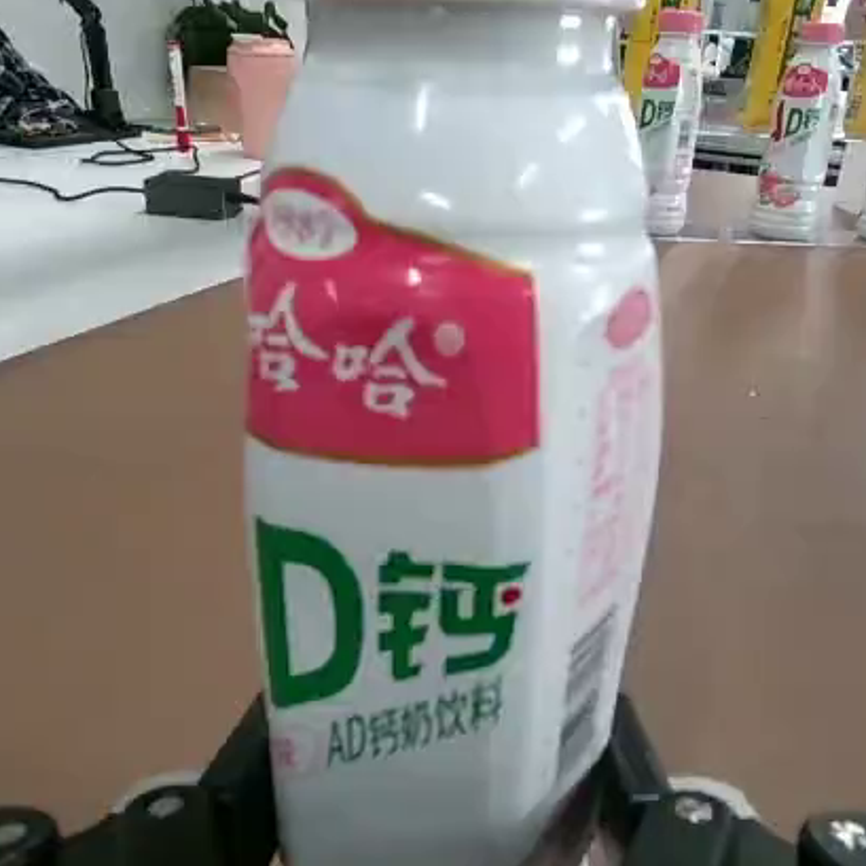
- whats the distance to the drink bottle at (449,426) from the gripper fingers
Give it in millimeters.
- 94 millimeters from the fingertips.
